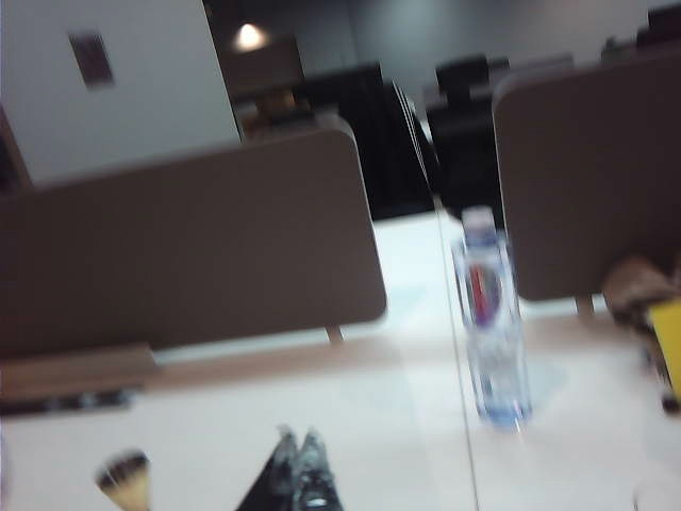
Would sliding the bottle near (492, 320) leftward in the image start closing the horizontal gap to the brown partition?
yes

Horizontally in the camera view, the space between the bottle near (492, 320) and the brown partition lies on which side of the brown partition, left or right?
right

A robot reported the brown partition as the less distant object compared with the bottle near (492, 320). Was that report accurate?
no

